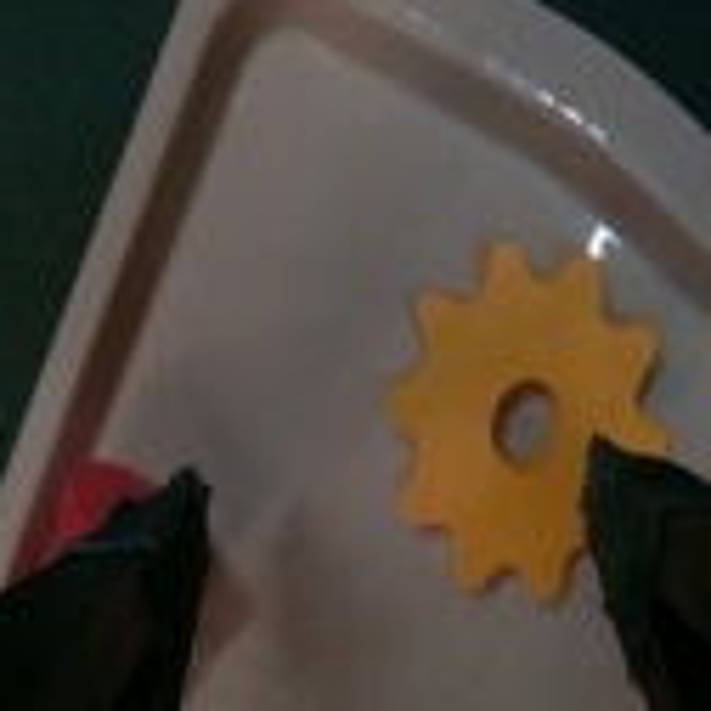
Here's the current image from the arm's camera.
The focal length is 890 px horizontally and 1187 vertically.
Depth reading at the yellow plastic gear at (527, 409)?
About 16.6 centimetres.
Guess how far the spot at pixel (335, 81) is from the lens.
About 16.2 centimetres.
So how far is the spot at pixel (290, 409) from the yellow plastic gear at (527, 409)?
About 4.5 centimetres.
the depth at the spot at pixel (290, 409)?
About 17.1 centimetres.
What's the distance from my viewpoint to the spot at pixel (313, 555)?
About 17.6 centimetres.
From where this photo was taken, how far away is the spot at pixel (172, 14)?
About 15.9 centimetres.
